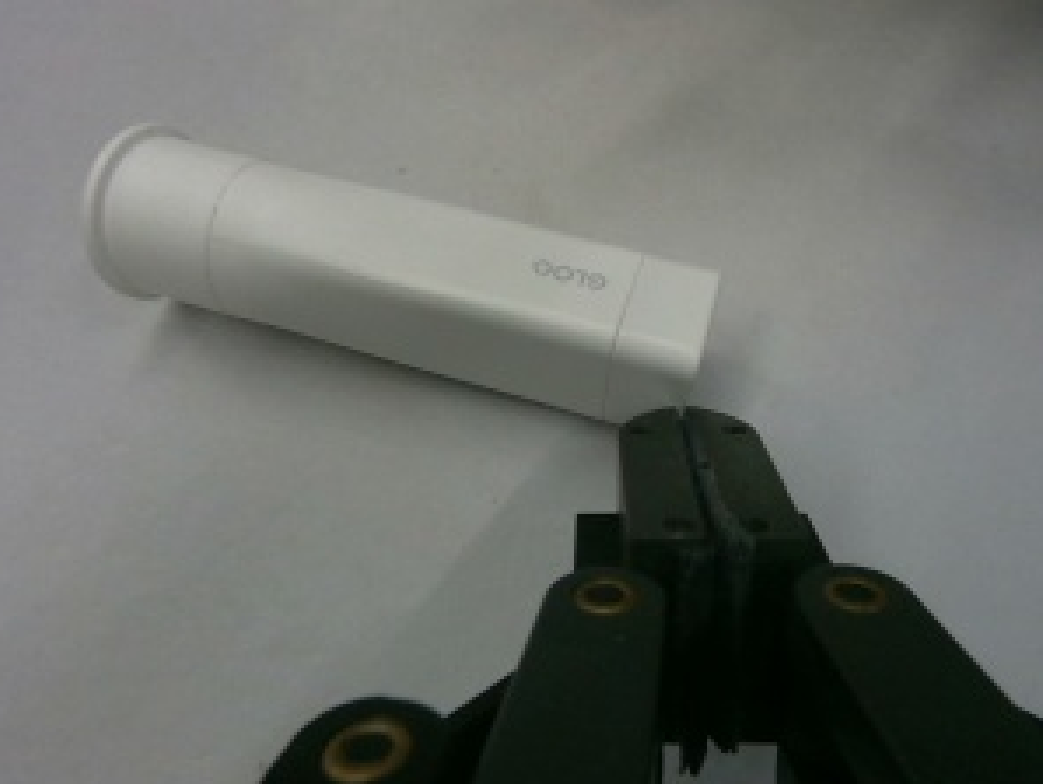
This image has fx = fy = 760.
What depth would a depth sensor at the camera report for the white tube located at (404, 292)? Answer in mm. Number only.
103
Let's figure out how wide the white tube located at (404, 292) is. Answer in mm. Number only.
24
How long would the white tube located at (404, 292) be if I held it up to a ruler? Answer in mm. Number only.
87
